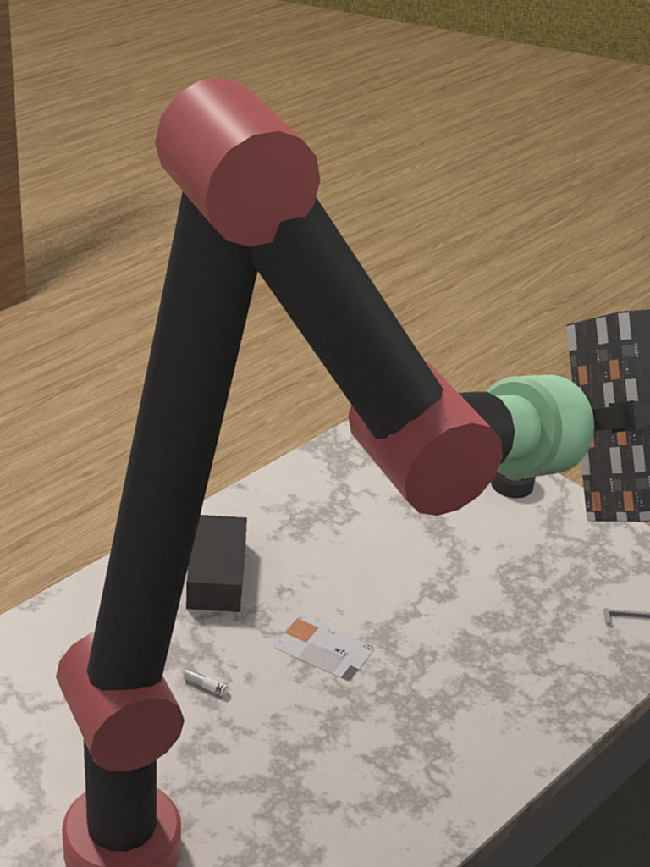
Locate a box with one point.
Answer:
(605, 379)

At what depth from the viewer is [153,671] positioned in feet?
3.55

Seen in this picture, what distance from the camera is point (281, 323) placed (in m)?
3.27

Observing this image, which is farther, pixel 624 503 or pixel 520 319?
pixel 520 319

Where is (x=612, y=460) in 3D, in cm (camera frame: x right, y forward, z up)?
(23.5, 119.3, -2.2)

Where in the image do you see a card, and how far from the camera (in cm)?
(324, 648), 143.9 cm

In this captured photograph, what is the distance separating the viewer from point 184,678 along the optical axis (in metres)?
1.39

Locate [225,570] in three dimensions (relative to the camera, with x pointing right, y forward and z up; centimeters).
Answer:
(-10.0, 146.7, -13.8)

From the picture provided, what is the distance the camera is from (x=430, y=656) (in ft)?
4.73

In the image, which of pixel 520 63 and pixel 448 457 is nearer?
pixel 448 457

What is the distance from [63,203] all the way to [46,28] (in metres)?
1.17

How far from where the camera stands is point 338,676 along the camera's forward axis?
141.0 centimetres

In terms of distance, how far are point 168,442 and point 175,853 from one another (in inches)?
16.45

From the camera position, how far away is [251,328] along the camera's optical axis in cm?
324.4

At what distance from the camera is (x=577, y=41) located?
4.69m

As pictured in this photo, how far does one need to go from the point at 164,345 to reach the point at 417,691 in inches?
23.09

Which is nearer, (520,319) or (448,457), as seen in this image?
(448,457)

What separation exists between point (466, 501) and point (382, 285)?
2481mm

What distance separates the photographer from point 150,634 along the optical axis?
1055 mm
